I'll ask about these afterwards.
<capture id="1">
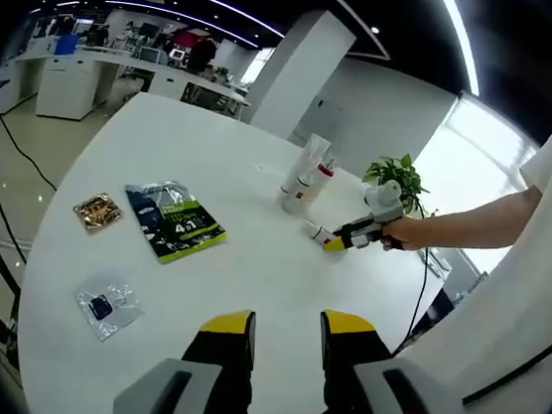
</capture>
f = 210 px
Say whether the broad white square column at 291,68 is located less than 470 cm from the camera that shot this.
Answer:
Yes
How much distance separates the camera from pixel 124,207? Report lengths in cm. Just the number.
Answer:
24.8
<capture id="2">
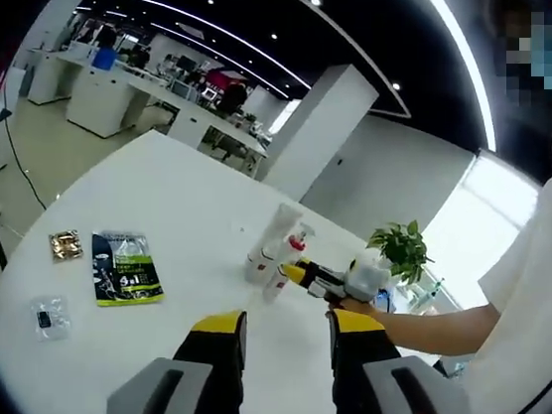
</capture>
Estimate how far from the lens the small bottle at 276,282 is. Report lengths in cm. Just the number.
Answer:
41.6
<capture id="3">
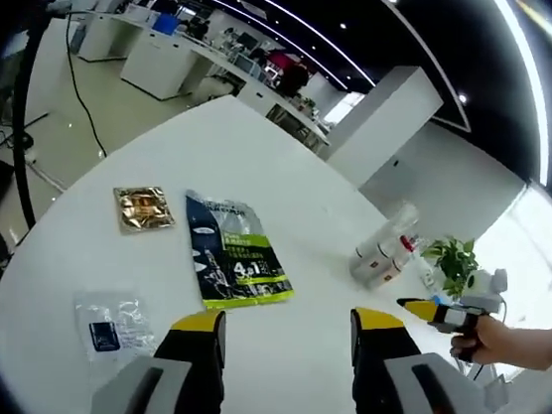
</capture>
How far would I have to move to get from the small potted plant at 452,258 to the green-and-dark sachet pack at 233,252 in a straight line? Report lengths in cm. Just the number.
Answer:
112.3
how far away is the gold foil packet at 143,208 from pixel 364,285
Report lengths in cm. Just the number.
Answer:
42.6
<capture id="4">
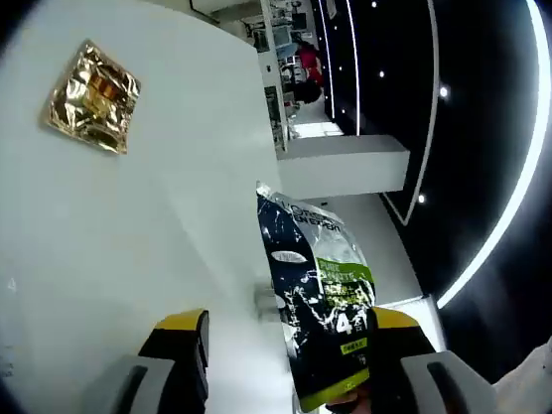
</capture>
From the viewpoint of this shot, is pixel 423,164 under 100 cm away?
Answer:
No
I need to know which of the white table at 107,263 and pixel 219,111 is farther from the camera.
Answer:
pixel 219,111
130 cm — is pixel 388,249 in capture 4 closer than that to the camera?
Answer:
No
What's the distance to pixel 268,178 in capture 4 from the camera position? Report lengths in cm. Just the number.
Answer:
70.3
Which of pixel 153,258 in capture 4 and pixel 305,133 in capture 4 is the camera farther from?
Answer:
pixel 305,133 in capture 4
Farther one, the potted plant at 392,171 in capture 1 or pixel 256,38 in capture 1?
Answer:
pixel 256,38 in capture 1
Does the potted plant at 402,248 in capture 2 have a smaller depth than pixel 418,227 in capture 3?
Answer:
Yes
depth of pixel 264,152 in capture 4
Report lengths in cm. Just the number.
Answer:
67.5
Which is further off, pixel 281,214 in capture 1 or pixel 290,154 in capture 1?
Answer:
pixel 290,154 in capture 1
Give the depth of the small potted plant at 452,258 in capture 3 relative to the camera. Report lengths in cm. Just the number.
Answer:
78.0
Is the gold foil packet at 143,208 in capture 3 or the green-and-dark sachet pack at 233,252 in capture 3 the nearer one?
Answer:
gold foil packet
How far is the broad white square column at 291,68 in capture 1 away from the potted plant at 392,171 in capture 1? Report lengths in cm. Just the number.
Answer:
215.8
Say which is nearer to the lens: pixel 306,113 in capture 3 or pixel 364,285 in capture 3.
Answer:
pixel 364,285 in capture 3
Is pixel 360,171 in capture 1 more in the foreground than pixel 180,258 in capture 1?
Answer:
No
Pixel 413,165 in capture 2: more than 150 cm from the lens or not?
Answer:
Yes
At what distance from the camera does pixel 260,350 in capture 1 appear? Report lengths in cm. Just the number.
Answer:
19.2
